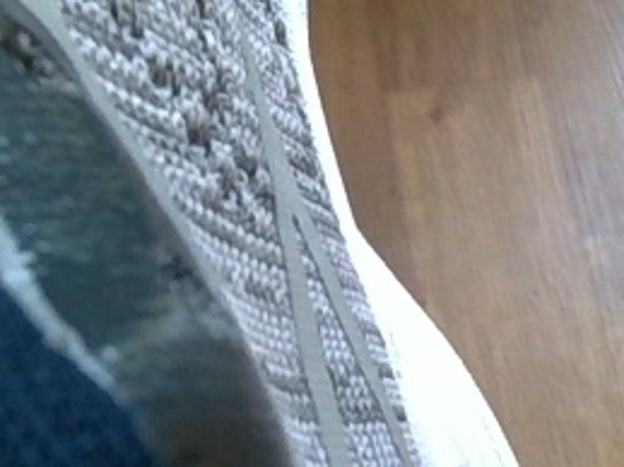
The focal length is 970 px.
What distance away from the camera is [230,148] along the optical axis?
7.7 centimetres

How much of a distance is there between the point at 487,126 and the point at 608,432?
0.728 ft

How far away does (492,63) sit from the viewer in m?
0.67

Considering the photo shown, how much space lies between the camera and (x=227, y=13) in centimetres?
8.5

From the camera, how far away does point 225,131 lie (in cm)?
7.8

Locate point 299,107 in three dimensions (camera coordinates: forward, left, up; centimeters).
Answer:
(9.3, 0.1, 1.2)

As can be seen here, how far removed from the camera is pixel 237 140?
7.9cm

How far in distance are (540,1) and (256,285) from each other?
0.67 meters

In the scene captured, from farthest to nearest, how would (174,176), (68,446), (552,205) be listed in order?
(552,205) → (174,176) → (68,446)

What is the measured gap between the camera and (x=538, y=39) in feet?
2.23

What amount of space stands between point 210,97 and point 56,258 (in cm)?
2.7

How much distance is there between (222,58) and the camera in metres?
0.08

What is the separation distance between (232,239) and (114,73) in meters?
0.01

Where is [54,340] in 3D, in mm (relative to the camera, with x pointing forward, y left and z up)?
(50, 14, -6)

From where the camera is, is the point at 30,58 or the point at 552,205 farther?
the point at 552,205

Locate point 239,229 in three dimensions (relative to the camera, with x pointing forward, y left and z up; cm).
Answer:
(7.4, 0.6, 0.0)

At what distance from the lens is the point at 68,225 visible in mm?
55

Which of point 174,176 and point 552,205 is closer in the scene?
point 174,176

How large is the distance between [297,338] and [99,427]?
2.8 cm

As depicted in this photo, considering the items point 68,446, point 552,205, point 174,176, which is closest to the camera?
point 68,446

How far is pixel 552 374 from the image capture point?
0.55 metres

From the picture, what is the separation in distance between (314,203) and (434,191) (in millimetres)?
538
